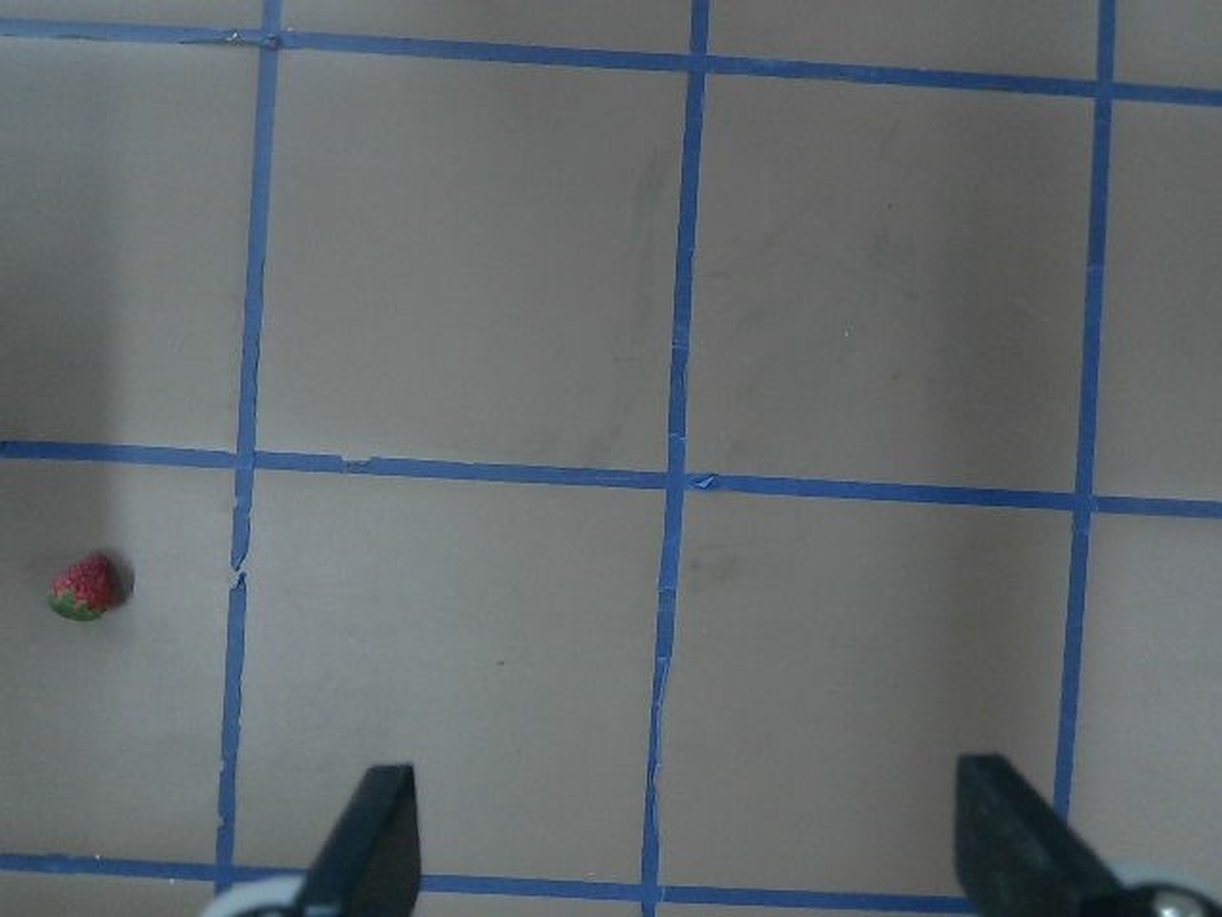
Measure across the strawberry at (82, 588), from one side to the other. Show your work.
Physical size: about 3.1 cm
Opposite edges: (70, 565), (97, 616)
Size in pixels = sqrt((97 - 70)^2 + (616 - 565)^2) = 58 px
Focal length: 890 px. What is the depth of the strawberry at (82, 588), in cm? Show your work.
Distance = focal length * physical size / size in pixels = 890 * 3.1 / 58 = 47.6 cm
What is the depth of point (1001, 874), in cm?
12.7
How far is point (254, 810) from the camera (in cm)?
50.4
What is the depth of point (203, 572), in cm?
50.2
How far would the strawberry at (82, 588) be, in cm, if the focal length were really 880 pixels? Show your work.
Distance = focal length * physical size / size in pixels = 880 * 3.1 / 58 = 47.0 cm
